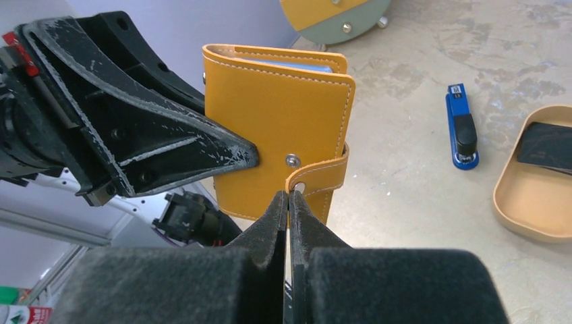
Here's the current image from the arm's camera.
Robot, how far are your fingertips from the metal snap located at x=292, y=160? No need to be exact. Answer: approximately 0.02m
